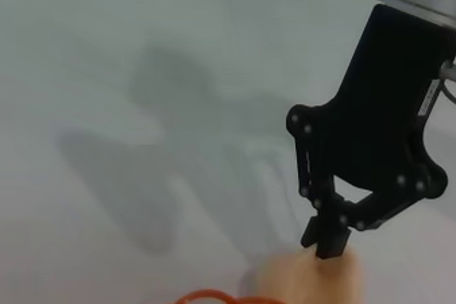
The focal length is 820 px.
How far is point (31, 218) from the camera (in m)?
0.468
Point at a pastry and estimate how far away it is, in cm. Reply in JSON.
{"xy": [310, 284], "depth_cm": 46.1}
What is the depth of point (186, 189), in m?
0.531
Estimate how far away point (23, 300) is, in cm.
42.0
